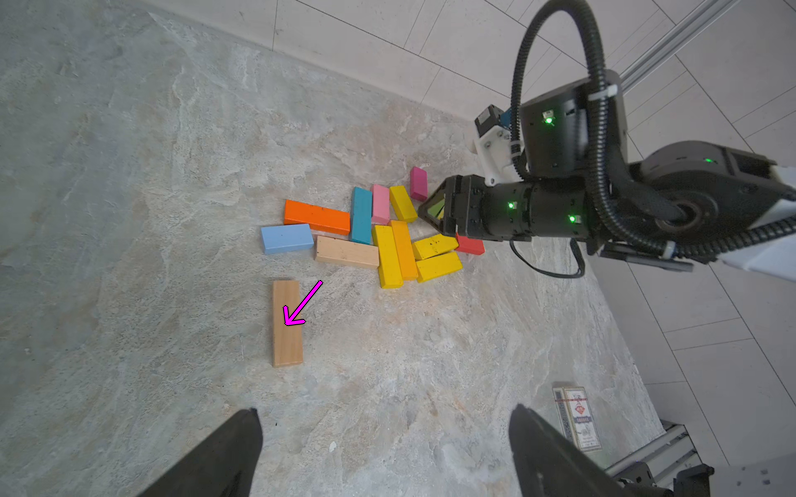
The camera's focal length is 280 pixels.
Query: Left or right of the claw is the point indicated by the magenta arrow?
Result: left
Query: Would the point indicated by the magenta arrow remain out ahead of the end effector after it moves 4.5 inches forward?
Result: yes
